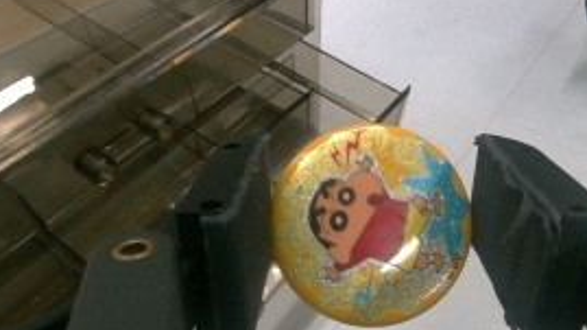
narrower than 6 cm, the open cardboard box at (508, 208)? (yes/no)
There isn't an open cardboard box in this view.
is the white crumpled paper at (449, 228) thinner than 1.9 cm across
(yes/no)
I can't find the white crumpled paper in this picture.
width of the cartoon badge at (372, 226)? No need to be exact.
Something like 4 cm.
